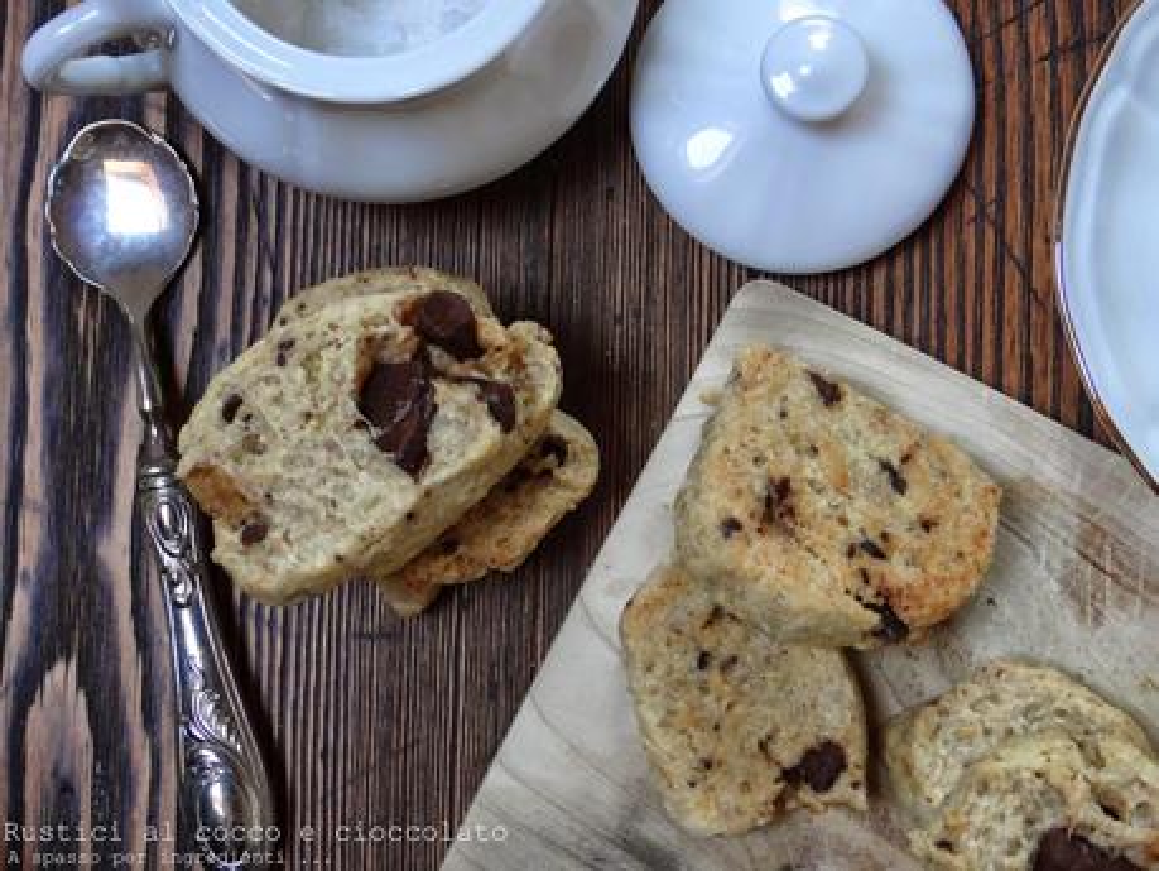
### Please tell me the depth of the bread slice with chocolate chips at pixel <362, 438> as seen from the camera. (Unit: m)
0.380 m

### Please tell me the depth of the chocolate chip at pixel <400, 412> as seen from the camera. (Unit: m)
0.378 m

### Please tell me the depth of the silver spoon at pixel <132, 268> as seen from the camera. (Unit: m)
0.417 m

